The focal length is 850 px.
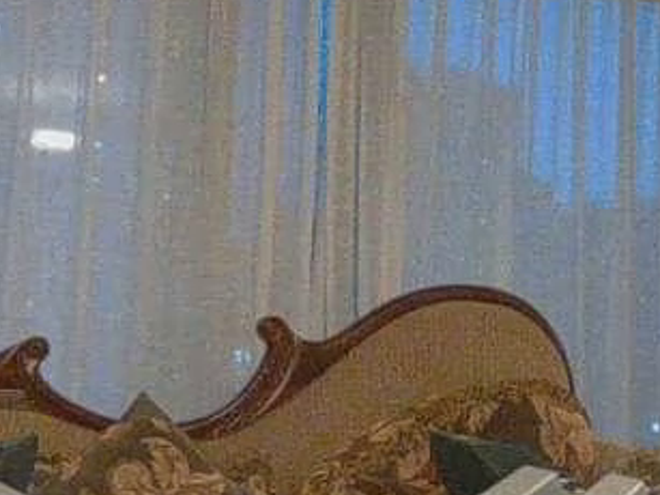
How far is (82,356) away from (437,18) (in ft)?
5.409

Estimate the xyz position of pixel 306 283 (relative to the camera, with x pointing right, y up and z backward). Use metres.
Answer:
(-0.080, -0.114, -2.747)

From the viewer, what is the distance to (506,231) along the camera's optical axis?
302.5cm

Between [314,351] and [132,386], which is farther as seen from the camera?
[132,386]

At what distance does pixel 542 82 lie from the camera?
3.125 metres

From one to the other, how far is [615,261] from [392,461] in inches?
63.27

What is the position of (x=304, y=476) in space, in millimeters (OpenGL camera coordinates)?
(-58, -501, -1862)

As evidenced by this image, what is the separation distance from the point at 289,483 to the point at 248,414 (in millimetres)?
217

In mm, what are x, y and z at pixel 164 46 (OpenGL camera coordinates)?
(-518, 632, -2617)

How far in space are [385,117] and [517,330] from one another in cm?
96.6

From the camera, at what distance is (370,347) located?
212.2 centimetres

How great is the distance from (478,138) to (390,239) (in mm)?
483

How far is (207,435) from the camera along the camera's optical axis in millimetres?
1968

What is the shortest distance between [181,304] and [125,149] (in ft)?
1.684

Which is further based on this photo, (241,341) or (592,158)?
(592,158)

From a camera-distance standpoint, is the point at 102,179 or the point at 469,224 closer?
the point at 102,179

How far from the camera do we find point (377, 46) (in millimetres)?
2905

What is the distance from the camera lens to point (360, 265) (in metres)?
2.835

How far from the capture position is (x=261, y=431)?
6.560 feet

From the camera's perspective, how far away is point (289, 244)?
2731 mm

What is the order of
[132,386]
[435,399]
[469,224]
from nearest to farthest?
[435,399]
[132,386]
[469,224]

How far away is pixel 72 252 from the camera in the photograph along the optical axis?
2.510 meters

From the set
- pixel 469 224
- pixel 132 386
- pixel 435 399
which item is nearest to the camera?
pixel 435 399
